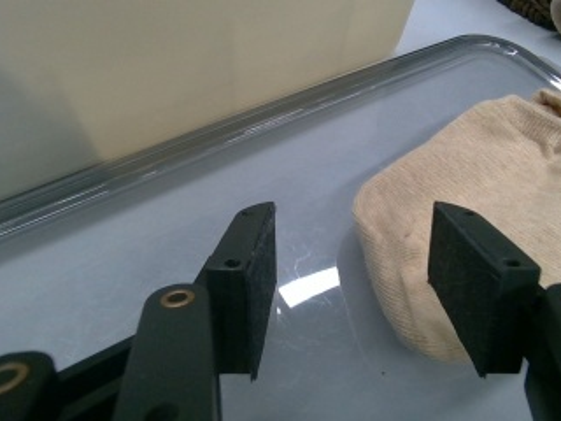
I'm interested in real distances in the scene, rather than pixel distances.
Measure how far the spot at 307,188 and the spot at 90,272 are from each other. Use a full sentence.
From the spot at 307,188 to the spot at 90,272 it is 8.3 centimeters.
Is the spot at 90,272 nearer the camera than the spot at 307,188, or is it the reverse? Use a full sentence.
Checking the spot at 90,272 against the spot at 307,188, the one with less depth is the spot at 90,272.
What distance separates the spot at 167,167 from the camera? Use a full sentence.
In camera coordinates, the spot at 167,167 has a depth of 15.7 centimeters.
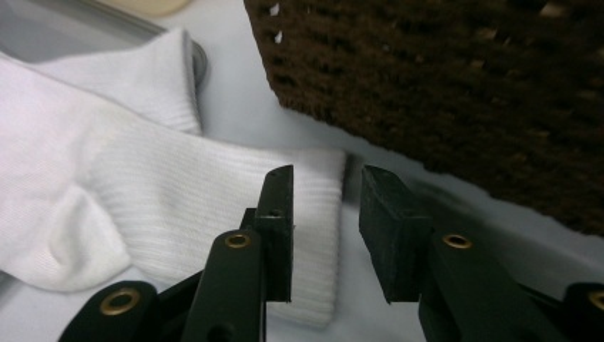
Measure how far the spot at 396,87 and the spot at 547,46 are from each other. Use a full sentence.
From the spot at 396,87 to the spot at 547,46 it is 4.4 centimeters.
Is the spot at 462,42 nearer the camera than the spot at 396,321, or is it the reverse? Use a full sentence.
Checking the spot at 462,42 against the spot at 396,321, the one with less depth is the spot at 462,42.
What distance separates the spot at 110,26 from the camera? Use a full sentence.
In camera coordinates, the spot at 110,26 has a depth of 20.5 centimeters.
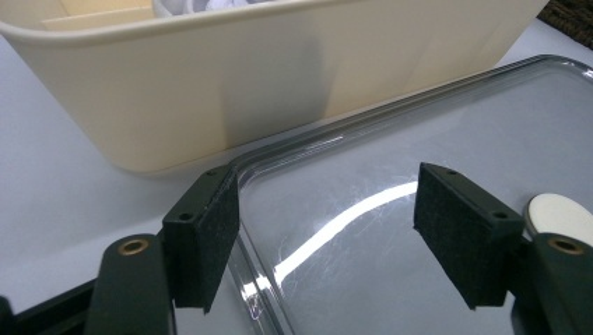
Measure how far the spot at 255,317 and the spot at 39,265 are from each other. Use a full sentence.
From the spot at 255,317 to the spot at 39,265 it is 8.9 centimeters.
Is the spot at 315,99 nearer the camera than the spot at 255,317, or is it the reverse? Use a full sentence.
Checking the spot at 315,99 against the spot at 255,317, the one with less depth is the spot at 255,317.
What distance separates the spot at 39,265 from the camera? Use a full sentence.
In camera coordinates, the spot at 39,265 has a depth of 12.0 centimeters.
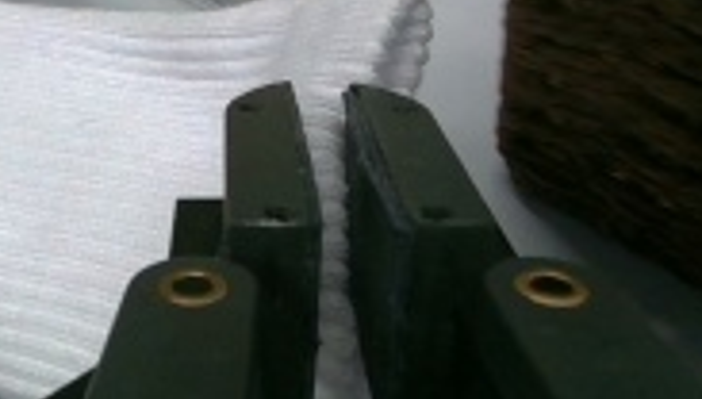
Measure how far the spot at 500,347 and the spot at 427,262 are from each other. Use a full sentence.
From the spot at 500,347 to the spot at 427,262 it is 1.2 centimeters.
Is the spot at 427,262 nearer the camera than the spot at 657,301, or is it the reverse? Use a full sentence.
Checking the spot at 427,262 against the spot at 657,301, the one with less depth is the spot at 427,262.
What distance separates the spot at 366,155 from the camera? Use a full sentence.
In camera coordinates, the spot at 366,155 has a depth of 9.2 centimeters.
